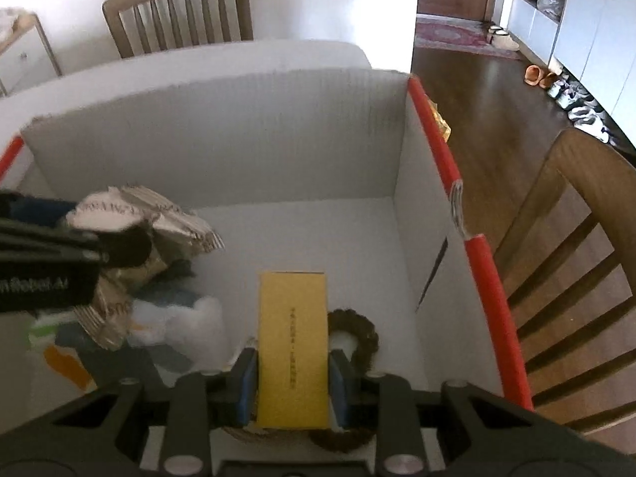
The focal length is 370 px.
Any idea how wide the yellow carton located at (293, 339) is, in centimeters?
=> 2.7cm
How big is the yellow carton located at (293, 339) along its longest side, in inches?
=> 2.5in
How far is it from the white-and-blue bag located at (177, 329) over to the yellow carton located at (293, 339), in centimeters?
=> 6.1cm
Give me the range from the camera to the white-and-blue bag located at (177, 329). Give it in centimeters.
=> 17.0cm
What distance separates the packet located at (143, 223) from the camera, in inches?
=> 7.1in
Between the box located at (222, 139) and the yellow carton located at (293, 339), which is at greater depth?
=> the box
